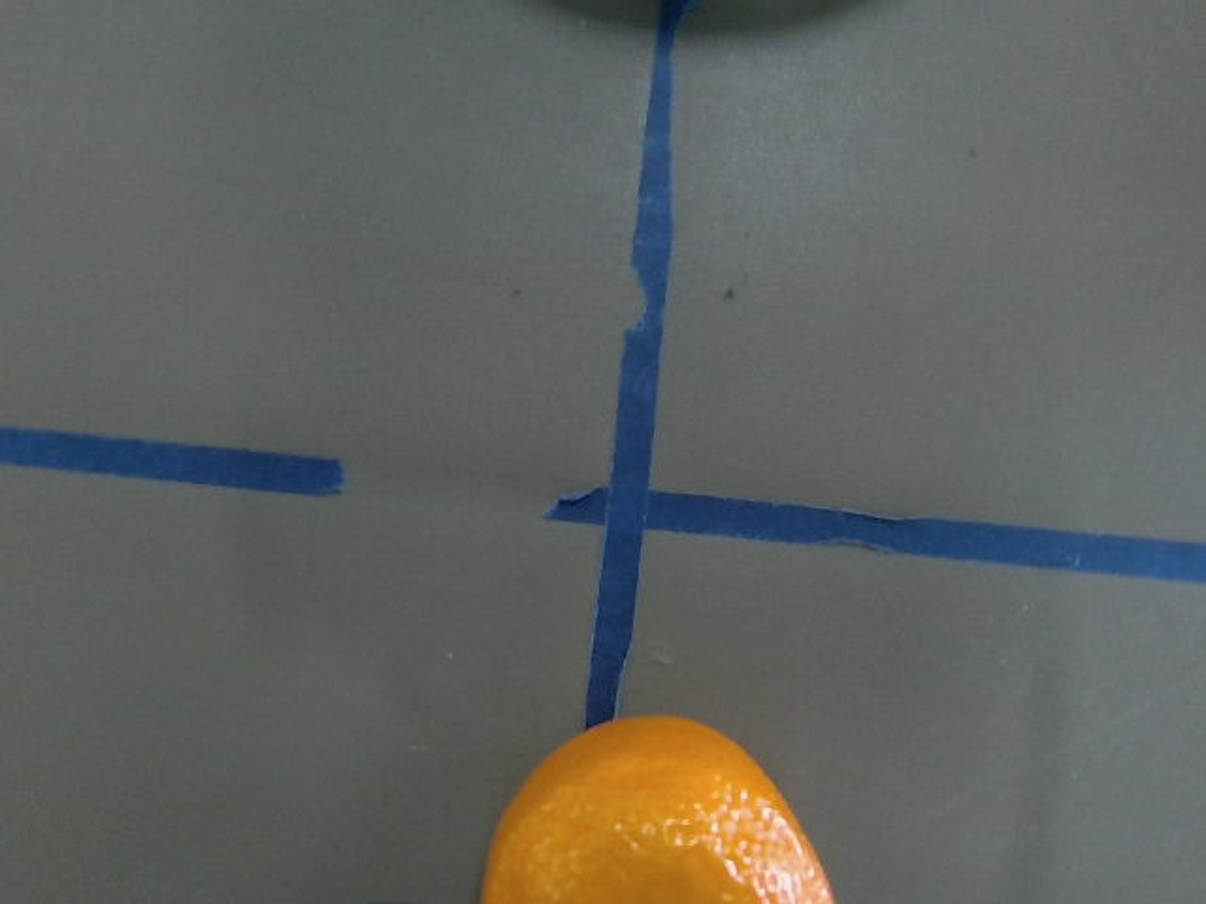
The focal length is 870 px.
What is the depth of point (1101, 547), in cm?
21.9
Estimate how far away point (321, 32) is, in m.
0.23
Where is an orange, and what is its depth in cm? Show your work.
Pixel: (651, 810)
Edge pixels: (507, 809), (790, 809)
Size in pixels = 790 - 507 = 283 px
Actual size: about 5.8 cm
Distance from the camera = focal length * actual size / size in pixels = 870 * 5.8 / 283 = 17.8 cm
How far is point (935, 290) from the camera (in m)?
0.22
